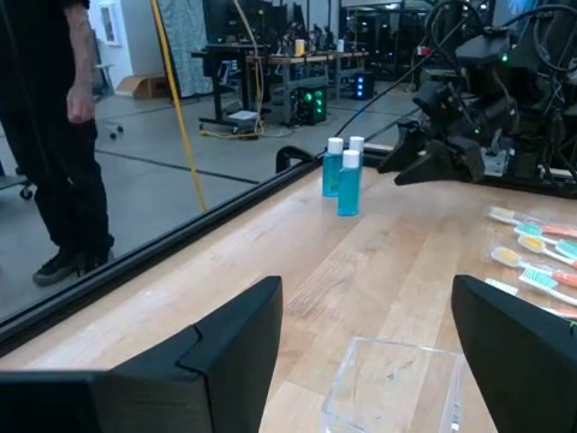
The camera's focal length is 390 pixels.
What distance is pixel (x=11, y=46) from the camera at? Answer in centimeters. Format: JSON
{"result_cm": 141.5}
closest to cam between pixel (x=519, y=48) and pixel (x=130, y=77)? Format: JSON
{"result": "pixel (x=519, y=48)"}
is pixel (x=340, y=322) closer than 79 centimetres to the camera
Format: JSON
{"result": true}
